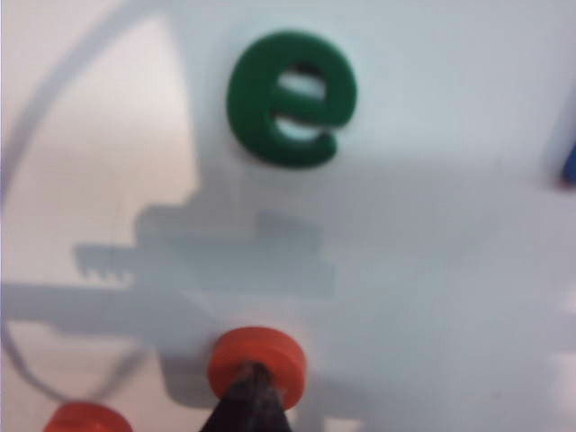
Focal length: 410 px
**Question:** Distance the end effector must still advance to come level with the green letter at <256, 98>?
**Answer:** It's 0.016m.

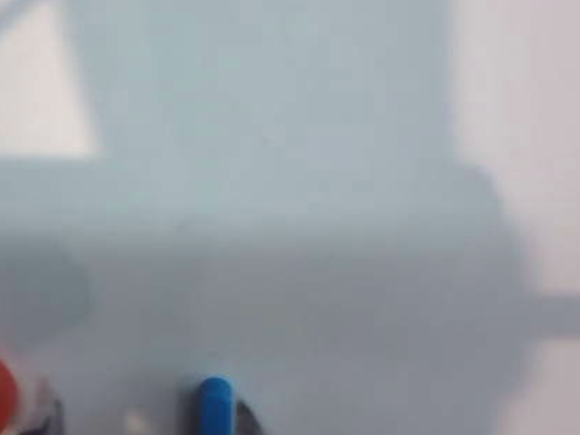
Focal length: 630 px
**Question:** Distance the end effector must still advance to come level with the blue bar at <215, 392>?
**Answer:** It's 0.029m.

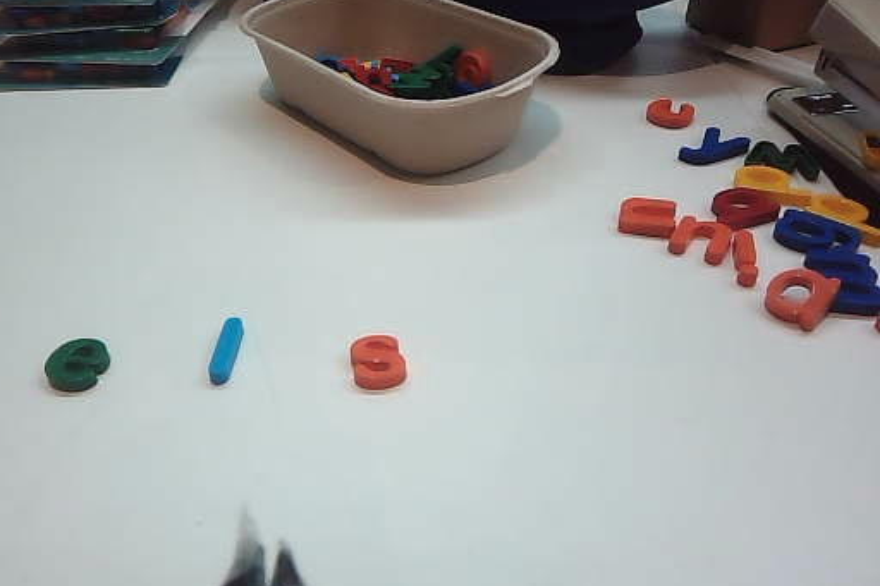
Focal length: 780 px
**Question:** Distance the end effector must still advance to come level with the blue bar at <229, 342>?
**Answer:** It's 0.177m.

